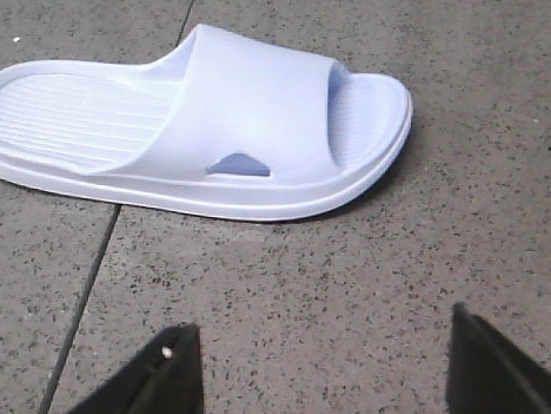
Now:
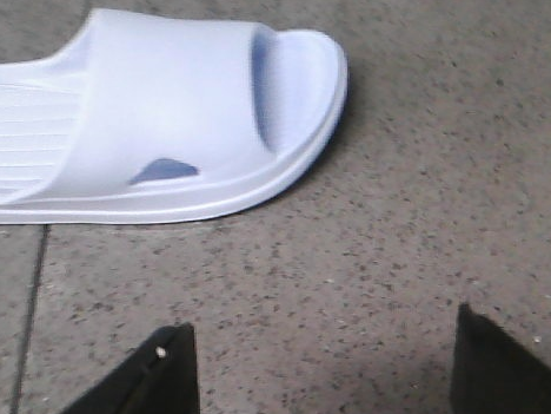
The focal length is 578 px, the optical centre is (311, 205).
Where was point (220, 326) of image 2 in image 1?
[270, 316]
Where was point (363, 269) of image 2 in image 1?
[411, 288]
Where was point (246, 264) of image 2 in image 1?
[300, 267]
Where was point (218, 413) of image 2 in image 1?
[258, 396]
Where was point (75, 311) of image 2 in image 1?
[135, 282]
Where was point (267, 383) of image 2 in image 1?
[310, 375]
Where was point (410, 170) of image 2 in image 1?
[462, 209]
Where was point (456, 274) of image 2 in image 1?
[502, 307]
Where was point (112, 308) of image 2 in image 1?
[169, 284]
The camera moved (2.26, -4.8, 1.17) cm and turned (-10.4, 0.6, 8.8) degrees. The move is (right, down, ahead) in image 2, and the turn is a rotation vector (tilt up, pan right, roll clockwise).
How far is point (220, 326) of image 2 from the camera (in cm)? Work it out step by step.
In image 1: (270, 316)
Lens distortion: small
Without the rotation = (270, 316) rotated by (10.4, -0.6, -8.8) degrees = (274, 215)
Shift in y = 215 - 326 = -111 px
Pixels from centre = 215 - 205 = 10 px
Depth = (focal length × move down - pixels from centre × move ahead) / shift = (578 × (-4.8) - 10 × 1.17) / (-111) = (-2774.4 - 11.7) / (-111) = -2786.1 / (-111) = 25.1 cm
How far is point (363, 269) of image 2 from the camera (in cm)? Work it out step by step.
In image 1: (411, 288)
Lens distortion: small
Without the rotation = (411, 288) rotated by (10.4, -0.6, -8.8) degrees = (407, 167)
Shift in y = 167 - 269 = -102 px
Pixels from centre = 167 - 205 = -38 px
Depth = (focal length × move down - pixels from centre × move ahead) / shift = (578 × (-4.8) - (-38) × 1.17) / (-102) = (-2774.4 - (-44.46)) / (-102) = -2729.94 / (-102) = 26.8 cm
